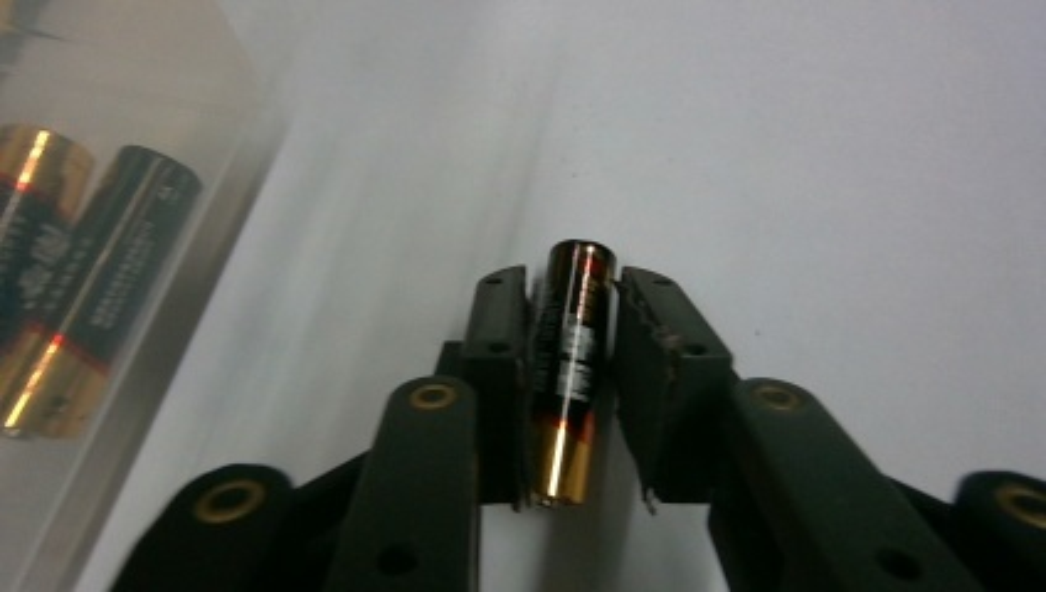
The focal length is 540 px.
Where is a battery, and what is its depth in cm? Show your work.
Location: (578, 277)
Endpoints: (549, 505), (583, 243)
Apparent size = sqrt((583 - 549)^2 + (505 - 243)^2) = 264 px
Actual size ≈ 4.3 cm
Distance from the camera = focal length * actual size / apparent size = 540 * 4.3 / 264 = 8.8 cm
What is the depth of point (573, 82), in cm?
13.8
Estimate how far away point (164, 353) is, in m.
0.115
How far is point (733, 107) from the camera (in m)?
0.133
